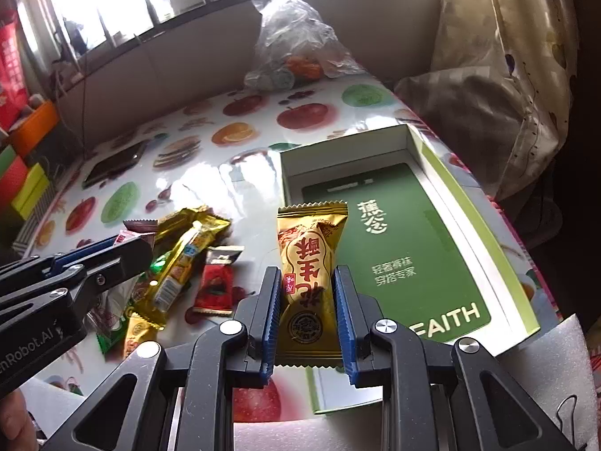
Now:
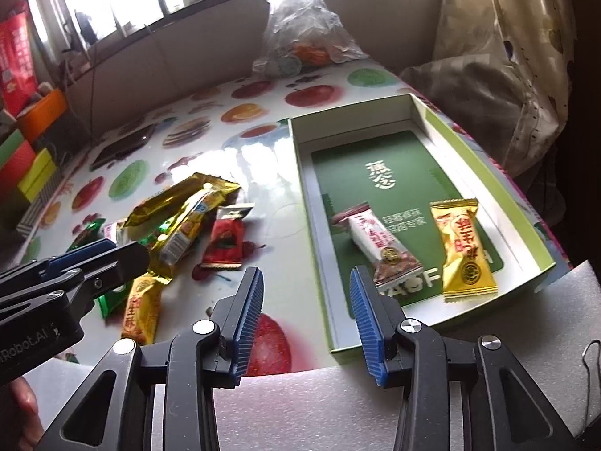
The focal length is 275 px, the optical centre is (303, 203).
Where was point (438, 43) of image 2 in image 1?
[436, 53]
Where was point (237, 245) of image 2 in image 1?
[227, 292]
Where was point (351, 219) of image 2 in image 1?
hidden
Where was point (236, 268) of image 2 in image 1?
[227, 315]
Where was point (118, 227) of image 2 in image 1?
hidden
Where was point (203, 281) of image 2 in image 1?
[196, 325]
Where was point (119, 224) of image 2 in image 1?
hidden
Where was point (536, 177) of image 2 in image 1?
[533, 191]
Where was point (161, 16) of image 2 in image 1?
[151, 25]
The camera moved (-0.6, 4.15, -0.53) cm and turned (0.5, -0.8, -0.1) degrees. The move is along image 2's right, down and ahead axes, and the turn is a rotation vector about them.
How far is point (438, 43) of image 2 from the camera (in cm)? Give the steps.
Same point in image 1: (436, 53)
Lens distortion: too large to triangulate
Estimated depth: about 55.9 cm
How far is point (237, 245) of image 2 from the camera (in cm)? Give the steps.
Same point in image 1: (227, 292)
Lens distortion: too large to triangulate
Estimated depth: about 22.2 cm
